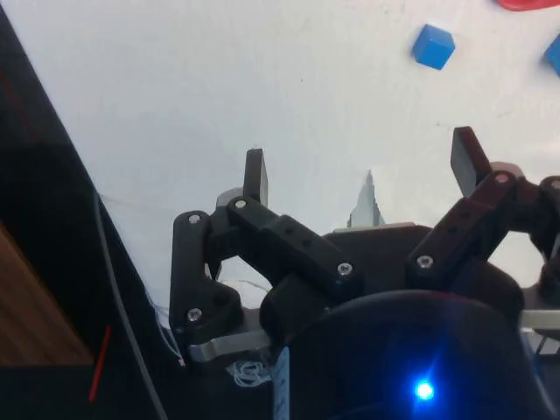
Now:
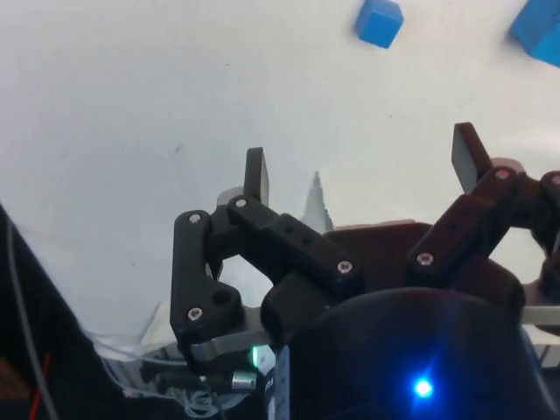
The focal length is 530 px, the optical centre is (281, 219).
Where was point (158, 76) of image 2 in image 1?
[244, 89]
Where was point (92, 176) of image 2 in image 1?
[178, 170]
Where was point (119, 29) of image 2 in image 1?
[217, 51]
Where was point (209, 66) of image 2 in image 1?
[287, 82]
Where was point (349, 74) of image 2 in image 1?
[404, 90]
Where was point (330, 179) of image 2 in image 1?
[381, 178]
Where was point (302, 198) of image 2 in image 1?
[355, 193]
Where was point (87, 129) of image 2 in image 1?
[179, 131]
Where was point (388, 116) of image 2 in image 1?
[435, 125]
